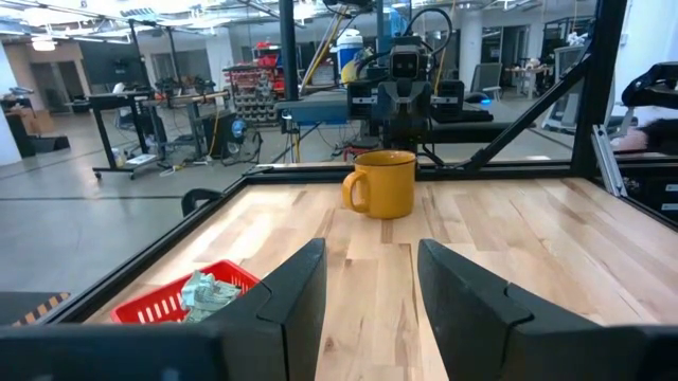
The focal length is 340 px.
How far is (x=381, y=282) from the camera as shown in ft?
1.39

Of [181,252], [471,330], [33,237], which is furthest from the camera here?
[33,237]

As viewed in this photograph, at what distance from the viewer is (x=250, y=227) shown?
0.59 m

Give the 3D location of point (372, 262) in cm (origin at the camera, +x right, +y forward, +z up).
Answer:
(4.1, 46.3, -9.3)

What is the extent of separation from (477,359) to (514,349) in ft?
0.05

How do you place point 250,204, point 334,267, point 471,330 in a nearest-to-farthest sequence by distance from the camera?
point 471,330, point 334,267, point 250,204

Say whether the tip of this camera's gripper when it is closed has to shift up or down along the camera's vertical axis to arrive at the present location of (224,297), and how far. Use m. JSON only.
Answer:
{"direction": "down", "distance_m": 0.080}

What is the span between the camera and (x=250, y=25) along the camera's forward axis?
4229 mm

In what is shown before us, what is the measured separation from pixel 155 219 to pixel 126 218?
0.25 metres

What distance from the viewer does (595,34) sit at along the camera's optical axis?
623mm

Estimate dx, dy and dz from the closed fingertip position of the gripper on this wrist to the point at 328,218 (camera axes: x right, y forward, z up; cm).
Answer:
(-3.3, 48.6, -2.4)

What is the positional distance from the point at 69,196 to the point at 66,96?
227.3 centimetres

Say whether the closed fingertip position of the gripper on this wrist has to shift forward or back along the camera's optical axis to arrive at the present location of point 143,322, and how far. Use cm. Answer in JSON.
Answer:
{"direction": "forward", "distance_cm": 22.3}

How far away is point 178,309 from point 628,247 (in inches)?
22.53

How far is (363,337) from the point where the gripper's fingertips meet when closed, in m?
0.27

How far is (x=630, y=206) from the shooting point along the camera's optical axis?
1.852 feet

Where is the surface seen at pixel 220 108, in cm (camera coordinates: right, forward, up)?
(-145.0, 409.6, 102.2)

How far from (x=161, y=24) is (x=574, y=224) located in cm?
487.4

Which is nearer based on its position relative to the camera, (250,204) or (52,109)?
(250,204)

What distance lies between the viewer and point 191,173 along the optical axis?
3.33 meters

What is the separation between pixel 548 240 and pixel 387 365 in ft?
1.06

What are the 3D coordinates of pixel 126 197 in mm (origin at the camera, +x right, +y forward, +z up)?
(-1843, 2913, -31)

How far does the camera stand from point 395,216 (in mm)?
583

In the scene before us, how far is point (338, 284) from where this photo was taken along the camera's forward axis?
0.42 metres

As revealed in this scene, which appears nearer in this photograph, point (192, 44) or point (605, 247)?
point (605, 247)

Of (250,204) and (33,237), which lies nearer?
(250,204)

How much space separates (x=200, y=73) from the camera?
4407mm
